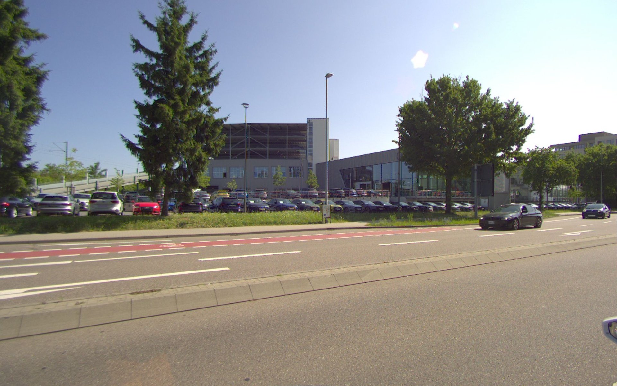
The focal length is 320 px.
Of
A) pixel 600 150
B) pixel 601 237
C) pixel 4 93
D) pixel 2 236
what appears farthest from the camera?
pixel 600 150

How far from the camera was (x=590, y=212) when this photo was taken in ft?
101

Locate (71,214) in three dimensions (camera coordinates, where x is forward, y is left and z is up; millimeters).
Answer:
(17559, 13284, -1017)

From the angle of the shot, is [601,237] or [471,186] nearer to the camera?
[601,237]

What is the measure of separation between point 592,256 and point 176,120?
1827 centimetres

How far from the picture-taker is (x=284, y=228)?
18145 millimetres

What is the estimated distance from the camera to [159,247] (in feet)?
33.0

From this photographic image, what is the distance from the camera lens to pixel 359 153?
71478mm

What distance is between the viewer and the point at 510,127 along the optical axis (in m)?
29.7

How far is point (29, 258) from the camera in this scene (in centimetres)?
798

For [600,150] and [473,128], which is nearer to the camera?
[473,128]

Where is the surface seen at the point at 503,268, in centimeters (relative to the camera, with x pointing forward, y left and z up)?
(670, -408, -149)

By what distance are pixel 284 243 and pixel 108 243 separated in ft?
21.2

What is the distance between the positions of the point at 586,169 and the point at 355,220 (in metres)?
53.0

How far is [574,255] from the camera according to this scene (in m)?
8.32

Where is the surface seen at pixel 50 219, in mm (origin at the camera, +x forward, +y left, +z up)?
(15057, 12394, -1095)

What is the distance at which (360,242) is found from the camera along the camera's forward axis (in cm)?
1123

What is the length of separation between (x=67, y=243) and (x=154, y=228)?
14.8 ft

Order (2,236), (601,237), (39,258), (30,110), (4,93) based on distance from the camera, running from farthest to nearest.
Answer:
(30,110)
(4,93)
(2,236)
(601,237)
(39,258)

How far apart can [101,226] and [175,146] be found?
17.6 feet

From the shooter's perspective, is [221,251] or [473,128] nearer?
[221,251]

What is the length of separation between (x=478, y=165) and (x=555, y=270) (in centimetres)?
2399

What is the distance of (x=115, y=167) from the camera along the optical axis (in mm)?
56049
